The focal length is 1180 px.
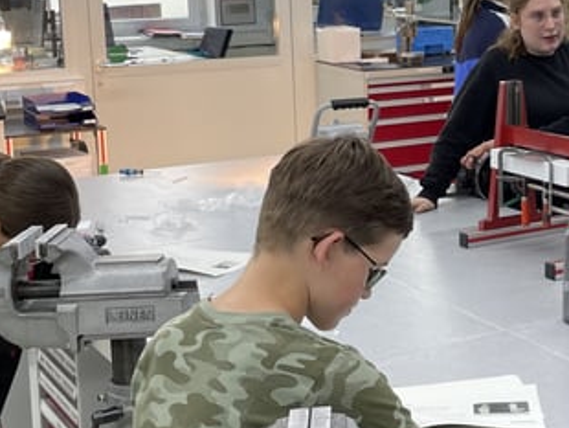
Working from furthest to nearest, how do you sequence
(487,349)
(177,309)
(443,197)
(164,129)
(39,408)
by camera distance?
(164,129) → (443,197) → (39,408) → (487,349) → (177,309)

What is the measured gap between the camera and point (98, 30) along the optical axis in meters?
6.03

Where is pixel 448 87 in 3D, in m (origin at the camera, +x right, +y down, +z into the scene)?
(0.90, -0.69, 6.55)

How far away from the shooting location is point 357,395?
1236 millimetres

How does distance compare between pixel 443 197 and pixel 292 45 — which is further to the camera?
pixel 292 45

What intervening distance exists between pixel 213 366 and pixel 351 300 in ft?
0.63

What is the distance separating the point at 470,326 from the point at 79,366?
816mm

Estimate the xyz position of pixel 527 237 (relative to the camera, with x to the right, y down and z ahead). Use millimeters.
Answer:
(632, 62, 3080)

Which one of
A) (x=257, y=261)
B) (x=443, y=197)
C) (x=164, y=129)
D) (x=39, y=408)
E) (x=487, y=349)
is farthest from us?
(x=164, y=129)

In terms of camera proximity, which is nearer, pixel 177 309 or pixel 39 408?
pixel 177 309

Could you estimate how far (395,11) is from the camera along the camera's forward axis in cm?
711

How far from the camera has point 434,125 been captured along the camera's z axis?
256 inches

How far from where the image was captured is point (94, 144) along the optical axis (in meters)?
5.33

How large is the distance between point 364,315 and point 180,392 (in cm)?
128

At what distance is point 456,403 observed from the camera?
6.32ft

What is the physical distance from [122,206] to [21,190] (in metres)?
1.50

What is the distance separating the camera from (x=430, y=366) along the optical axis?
2.15m

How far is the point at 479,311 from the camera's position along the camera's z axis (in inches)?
97.8

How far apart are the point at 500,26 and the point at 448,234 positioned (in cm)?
146

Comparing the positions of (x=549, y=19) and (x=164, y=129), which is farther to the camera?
(x=164, y=129)

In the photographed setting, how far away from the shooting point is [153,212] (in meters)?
3.52

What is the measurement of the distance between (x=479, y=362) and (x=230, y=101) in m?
4.38

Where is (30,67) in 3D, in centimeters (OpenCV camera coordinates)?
(-127, -73, 595)
